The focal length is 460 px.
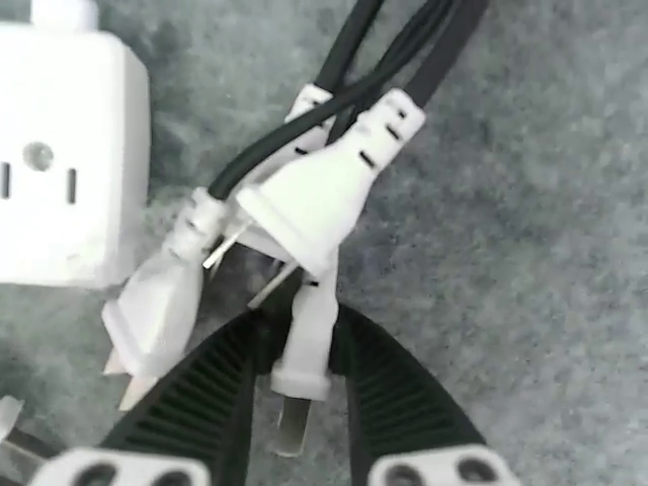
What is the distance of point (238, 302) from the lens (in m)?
0.120

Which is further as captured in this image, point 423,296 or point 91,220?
point 423,296

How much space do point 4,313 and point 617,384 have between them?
17.3 cm

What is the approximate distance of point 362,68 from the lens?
11.5 centimetres

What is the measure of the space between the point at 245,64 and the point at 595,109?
0.095 meters

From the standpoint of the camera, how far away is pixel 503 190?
0.126 meters

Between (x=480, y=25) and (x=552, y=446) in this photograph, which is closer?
(x=480, y=25)

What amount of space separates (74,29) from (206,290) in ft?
0.209

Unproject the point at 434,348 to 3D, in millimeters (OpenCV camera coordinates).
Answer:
(29, 30, 131)

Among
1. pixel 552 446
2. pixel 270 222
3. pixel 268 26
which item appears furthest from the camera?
pixel 552 446

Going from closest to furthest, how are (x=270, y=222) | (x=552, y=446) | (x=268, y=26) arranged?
(x=270, y=222) < (x=268, y=26) < (x=552, y=446)

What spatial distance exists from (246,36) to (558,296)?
0.111 meters

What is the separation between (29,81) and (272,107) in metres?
0.050

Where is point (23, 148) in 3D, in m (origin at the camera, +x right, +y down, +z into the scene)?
(-0.060, -0.018, 0.088)

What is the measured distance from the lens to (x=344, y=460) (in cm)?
13.3

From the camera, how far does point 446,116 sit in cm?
12.0

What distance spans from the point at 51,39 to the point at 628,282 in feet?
0.521

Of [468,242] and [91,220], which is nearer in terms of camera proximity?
[91,220]

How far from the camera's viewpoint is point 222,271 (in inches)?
4.65

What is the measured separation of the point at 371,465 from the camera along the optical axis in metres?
0.078

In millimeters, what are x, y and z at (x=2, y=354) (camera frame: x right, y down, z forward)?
(-82, 28, 113)

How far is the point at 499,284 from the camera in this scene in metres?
0.131

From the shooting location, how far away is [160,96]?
10.9 cm
